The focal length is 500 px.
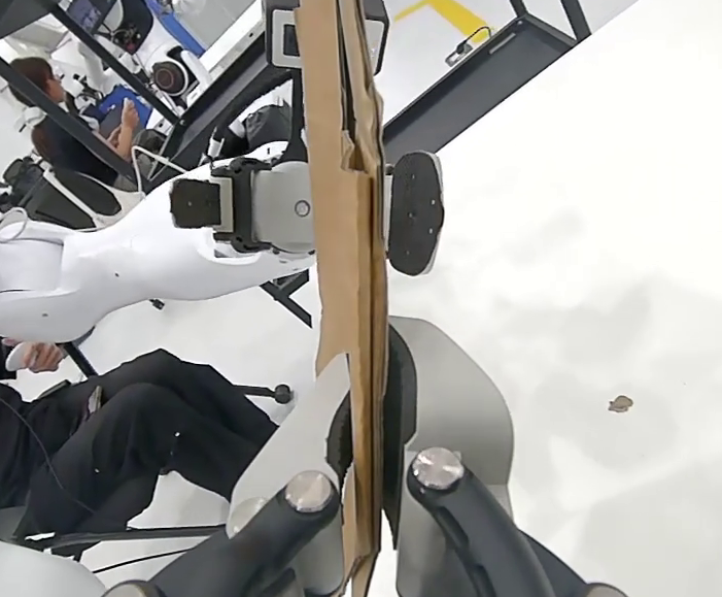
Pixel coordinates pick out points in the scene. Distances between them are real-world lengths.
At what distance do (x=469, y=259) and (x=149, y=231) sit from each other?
0.914ft

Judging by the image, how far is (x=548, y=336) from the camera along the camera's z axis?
0.355 meters

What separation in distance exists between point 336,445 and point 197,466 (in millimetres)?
991

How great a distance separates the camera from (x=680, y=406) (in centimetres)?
27.0

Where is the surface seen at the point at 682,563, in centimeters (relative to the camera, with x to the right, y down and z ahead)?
(15.7, 13.1, 22.7)

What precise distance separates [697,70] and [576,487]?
0.366 meters

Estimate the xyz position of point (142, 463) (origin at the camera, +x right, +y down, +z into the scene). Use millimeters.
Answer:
(-405, 308, 926)

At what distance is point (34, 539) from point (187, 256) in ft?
2.597

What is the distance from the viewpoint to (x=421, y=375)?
0.098 m

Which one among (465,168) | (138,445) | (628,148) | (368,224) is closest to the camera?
(368,224)

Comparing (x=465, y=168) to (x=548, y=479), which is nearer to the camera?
(x=548, y=479)

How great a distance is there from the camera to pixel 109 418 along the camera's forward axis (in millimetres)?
895

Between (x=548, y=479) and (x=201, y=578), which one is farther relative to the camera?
(x=548, y=479)

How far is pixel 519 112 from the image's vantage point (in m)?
0.539

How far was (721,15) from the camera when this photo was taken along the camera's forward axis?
423 mm

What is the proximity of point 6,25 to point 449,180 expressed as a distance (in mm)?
729

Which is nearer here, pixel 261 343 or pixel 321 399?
pixel 321 399

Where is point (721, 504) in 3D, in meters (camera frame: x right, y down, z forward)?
(0.179, 0.103, 0.230)

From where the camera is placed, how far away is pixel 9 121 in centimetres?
420.9

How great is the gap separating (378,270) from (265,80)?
0.819 m

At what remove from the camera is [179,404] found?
0.941 meters

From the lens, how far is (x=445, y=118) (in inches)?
41.37

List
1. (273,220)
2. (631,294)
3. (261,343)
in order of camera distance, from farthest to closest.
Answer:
(261,343)
(631,294)
(273,220)
